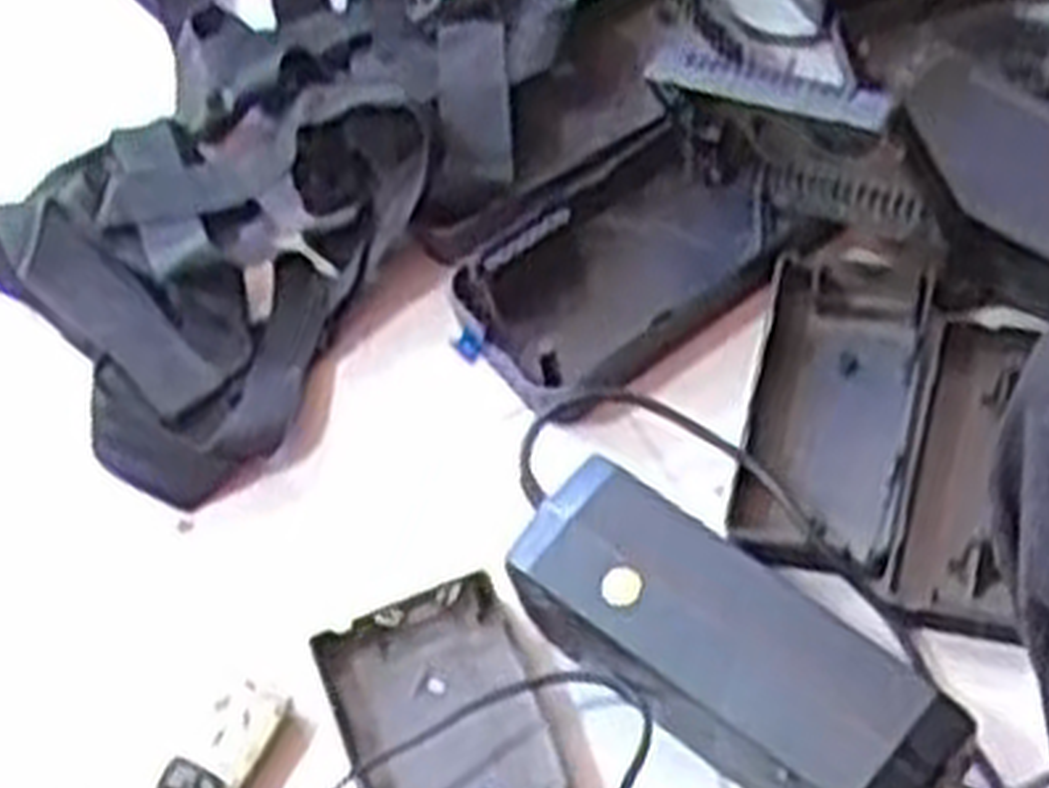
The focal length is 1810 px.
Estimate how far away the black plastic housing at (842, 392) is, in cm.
91.1
